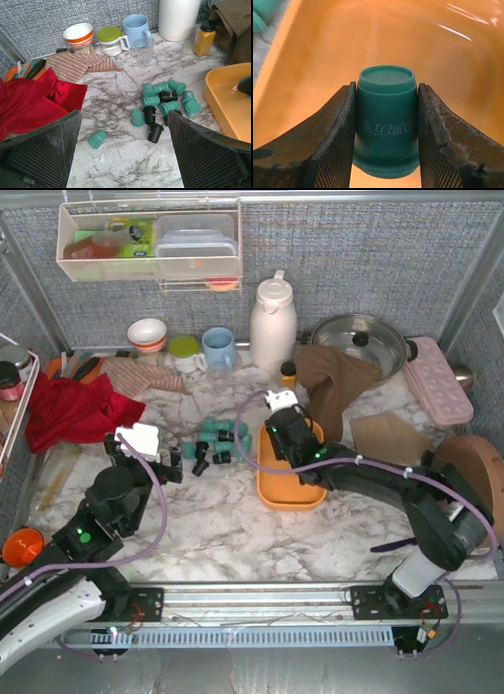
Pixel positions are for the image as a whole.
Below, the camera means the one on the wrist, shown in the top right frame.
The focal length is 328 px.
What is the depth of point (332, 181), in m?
0.075
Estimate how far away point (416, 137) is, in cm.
13.3
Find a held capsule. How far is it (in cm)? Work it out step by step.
Position in the image: (386, 131)
Endpoints: (386, 65), (386, 178)
Size in the image = 178 - 65 = 113 px
Physical size: about 4.7 cm
Depth = focal length * physical size / size in the image = 328 * 4.7 / 113 = 13.6 cm
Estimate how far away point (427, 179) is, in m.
0.094
